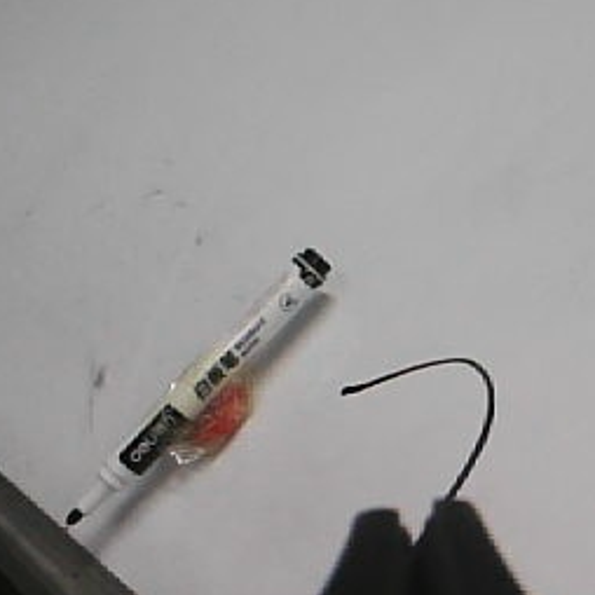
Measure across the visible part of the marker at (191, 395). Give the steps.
True span ≈ 13.9 cm
Endpoints: (69, 526), (320, 257)
Span in pixels = √((320 − 69)² + (526 − 257)²) = 368 px
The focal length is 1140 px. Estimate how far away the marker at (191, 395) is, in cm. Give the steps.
Depth = focal length × true span ÷ span in pixels = 1140 × 13.9 ÷ 368 = 43.1 cm
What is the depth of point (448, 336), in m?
0.413
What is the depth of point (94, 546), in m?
0.446
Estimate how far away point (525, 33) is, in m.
0.477
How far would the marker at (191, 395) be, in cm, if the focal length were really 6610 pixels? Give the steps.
Depth = focal length × true span ÷ span in pixels = 6610 × 13.9 ÷ 368 = 249.7 cm
